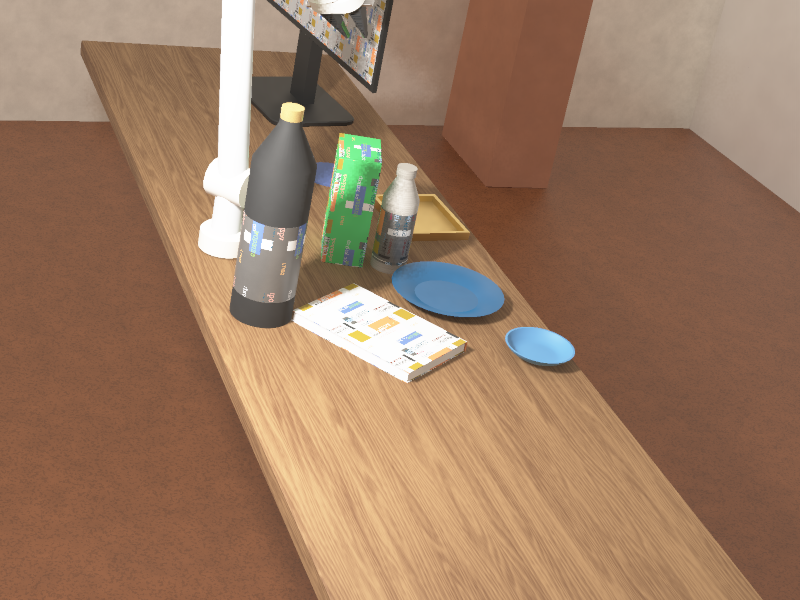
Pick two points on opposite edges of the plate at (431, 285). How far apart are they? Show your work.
Physical size ≈ 16.9 cm
Endpoints: (392, 278), (503, 300)
Size in pixels = √((503 - 392)² + (300 - 278)²) = 113 px
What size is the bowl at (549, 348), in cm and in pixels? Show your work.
Physical size ≈ 9.8 cm
Endpoints: (506, 340), (574, 353)
Size in pixels = √((574 - 506)² + (353 - 340)²) = 69 px
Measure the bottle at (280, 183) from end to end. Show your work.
Physical size ≈ 31.8 cm
Endpoints: (259, 327), (293, 103)
Size in pixels = √((293 - 259)² + (327 - 103)²) = 227 px
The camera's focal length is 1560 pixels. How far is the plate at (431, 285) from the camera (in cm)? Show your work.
Depth = focal length × physical size / size in pixels = 1560 × 16.9 / 113 = 233.3 cm
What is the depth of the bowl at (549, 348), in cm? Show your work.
Depth = focal length × physical size / size in pixels = 1560 × 9.8 / 69 = 221.6 cm
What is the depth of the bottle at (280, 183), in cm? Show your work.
Depth = focal length × physical size / size in pixels = 1560 × 31.8 / 227 = 218.5 cm
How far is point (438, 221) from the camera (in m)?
2.558
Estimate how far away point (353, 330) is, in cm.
215.3
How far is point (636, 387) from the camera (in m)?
3.976
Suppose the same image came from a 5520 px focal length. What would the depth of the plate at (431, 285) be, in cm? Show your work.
Depth = focal length × physical size / size in pixels = 5520 × 16.9 / 113 = 825.6 cm
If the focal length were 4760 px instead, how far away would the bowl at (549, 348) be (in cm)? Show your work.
Depth = focal length × physical size / size in pixels = 4760 × 9.8 / 69 = 676.1 cm
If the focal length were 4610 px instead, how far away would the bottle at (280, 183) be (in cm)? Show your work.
Depth = focal length × physical size / size in pixels = 4610 × 31.8 / 227 = 645.8 cm
